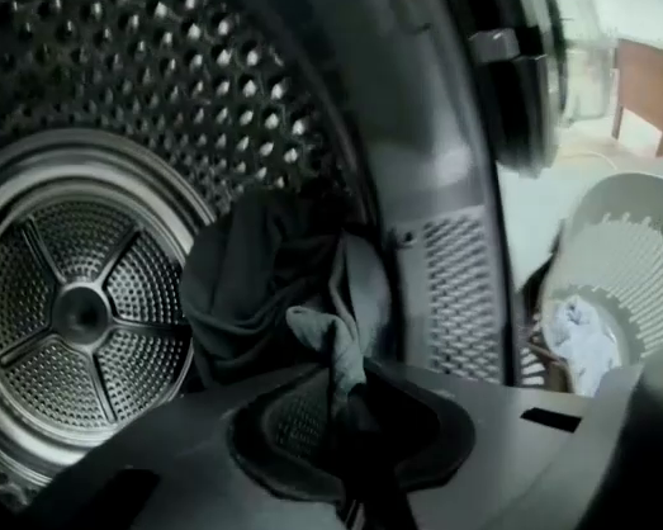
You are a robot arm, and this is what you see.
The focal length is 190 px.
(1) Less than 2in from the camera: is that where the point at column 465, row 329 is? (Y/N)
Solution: N.
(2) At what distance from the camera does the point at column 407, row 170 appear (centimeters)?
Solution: 11.1cm or so.
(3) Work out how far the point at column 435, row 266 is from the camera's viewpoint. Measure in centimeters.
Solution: Estimated at 10.5cm.
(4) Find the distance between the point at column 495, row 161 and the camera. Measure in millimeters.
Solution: 84mm from the camera.
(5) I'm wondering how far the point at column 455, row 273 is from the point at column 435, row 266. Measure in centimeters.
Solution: Roughly 1.2cm.
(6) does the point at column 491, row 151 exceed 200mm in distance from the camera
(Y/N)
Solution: N.
